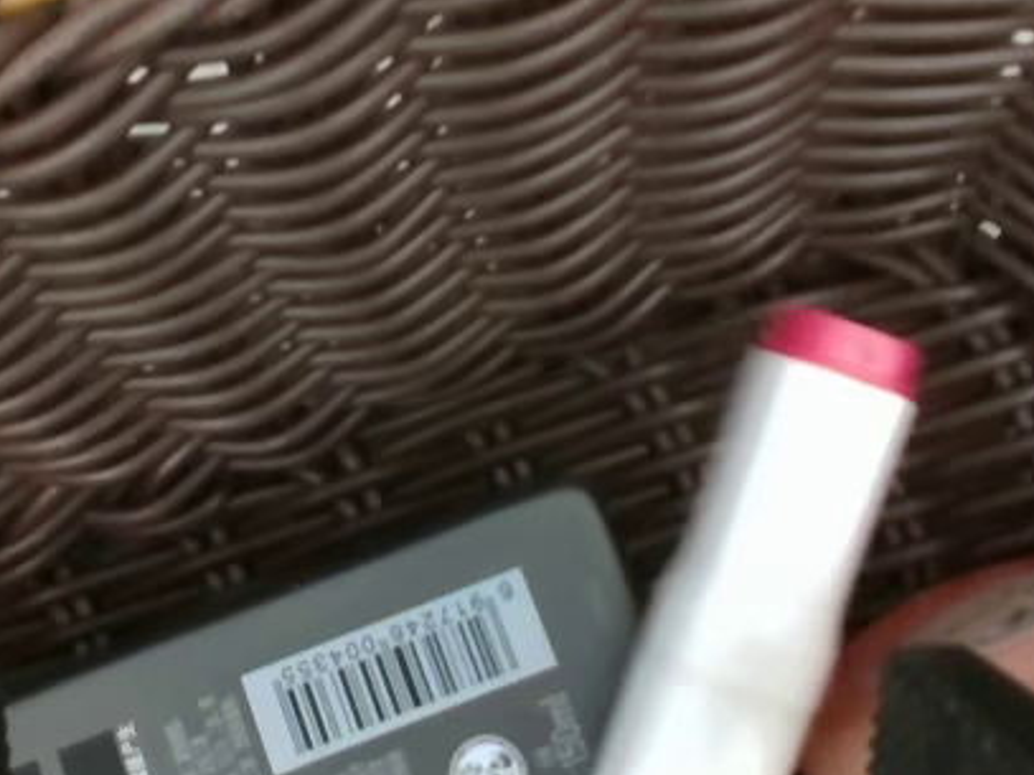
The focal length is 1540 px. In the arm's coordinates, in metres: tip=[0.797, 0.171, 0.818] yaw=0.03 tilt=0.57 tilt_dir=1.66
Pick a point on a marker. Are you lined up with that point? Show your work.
Marker: at (725, 654)
Where the gripper would land: (441, 676)
Error right in the image ≈ 0.028 m
Error up in the image ≈ 0.002 m
Image right, in the arm's axes = (cos(yaw), sin(yaw)) = (cos(0.03), sin(0.03)) = (1.000, 0.030)
Image up, in the arm's axes = (-sin(yaw), cos(yaw)) = (-0.030, 1.000)
Move = error right * image right + error up * image up = 0.028 * (1.000, 0.030) + 0.002 * (-0.030, 1.000) = (0.028, 0.003) m
Goal = tip + move = (0.797, 0.171) + (0.028, 0.003) = (0.825, 0.174) m
Distance to move = sqrt(0.028^2 + 0.003^2) = 0.028 m
Lined up (within 0.02 m)? 0.028 >= 0.02, so no
